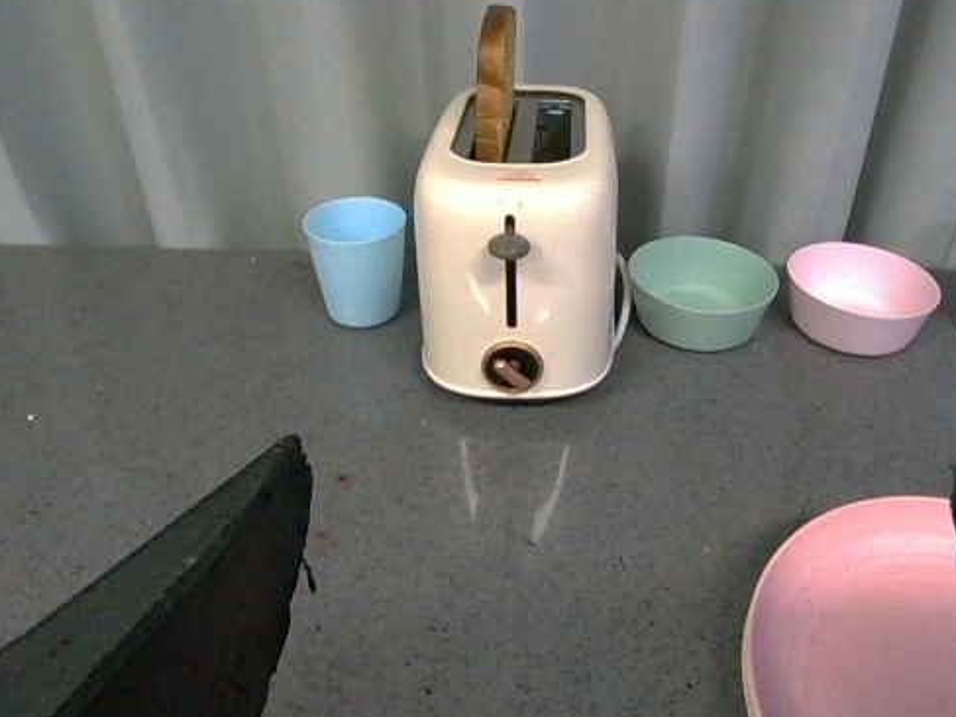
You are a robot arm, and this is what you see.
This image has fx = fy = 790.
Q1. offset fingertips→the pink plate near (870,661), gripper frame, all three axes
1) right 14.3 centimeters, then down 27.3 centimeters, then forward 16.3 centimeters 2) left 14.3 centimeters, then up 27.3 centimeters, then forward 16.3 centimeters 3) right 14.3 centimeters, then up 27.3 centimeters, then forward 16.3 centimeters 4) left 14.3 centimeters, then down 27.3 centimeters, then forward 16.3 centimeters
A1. 1

